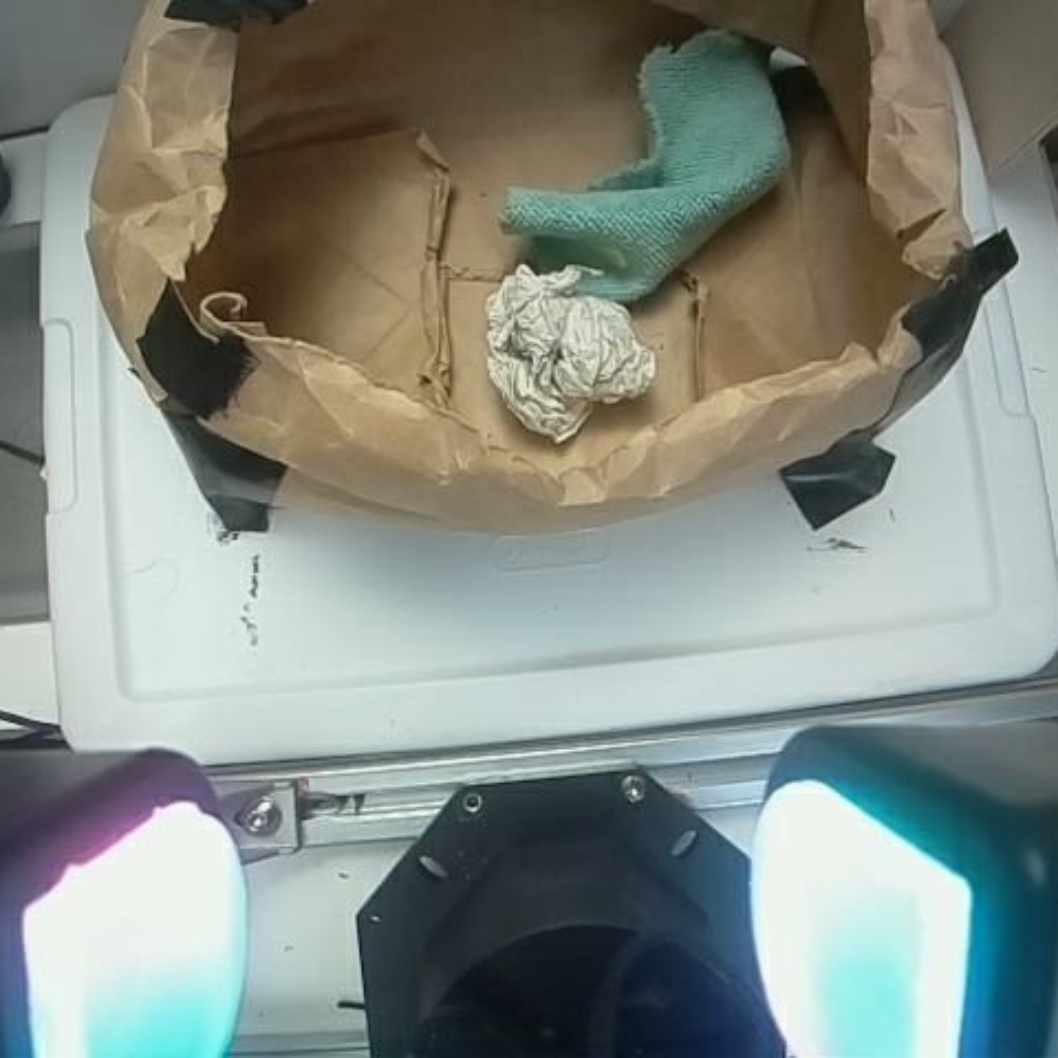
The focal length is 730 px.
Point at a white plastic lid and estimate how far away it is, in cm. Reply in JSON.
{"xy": [552, 596], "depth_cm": 28.8}
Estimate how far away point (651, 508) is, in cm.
17.5
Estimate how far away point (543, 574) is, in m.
0.289
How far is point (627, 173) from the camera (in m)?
0.276
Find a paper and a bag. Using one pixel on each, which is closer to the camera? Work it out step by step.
Paper: pixel (560, 353), depth ≈ 27.1 cm
Bag: pixel (371, 430), depth ≈ 16.9 cm
Comparison: 16.9 < 27.1
Closer: bag
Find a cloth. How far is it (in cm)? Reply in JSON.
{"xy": [682, 155], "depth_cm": 28.0}
